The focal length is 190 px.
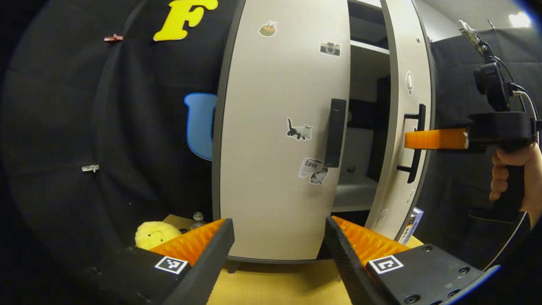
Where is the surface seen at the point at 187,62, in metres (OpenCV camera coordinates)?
(-0.369, -0.431, 0.675)

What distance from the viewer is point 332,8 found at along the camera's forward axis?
0.980ft

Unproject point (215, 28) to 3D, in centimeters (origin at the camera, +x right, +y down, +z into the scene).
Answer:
(-25.8, -62.1, 65.2)

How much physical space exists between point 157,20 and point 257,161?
0.939m

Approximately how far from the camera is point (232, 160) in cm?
37.4

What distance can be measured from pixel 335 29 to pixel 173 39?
73.1 cm

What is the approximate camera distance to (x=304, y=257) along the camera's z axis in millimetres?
439

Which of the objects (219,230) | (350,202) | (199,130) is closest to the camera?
(219,230)

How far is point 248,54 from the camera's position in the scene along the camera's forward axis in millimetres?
327

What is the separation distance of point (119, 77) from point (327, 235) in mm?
986

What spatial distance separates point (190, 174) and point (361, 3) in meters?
0.953

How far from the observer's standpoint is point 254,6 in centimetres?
30.2

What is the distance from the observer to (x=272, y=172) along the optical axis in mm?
379

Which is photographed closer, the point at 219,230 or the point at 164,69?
the point at 219,230

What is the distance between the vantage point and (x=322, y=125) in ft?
1.168

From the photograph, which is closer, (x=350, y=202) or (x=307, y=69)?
(x=307, y=69)

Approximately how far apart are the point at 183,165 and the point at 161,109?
299 mm

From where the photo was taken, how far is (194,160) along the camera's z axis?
78.0 centimetres

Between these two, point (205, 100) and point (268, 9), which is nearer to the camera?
point (268, 9)

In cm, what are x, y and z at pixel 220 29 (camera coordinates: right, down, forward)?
(-23.4, -61.2, 65.6)

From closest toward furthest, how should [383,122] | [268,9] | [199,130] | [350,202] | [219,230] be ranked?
[219,230], [268,9], [350,202], [383,122], [199,130]

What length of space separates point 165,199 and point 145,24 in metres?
1.005

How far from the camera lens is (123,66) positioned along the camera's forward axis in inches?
23.30
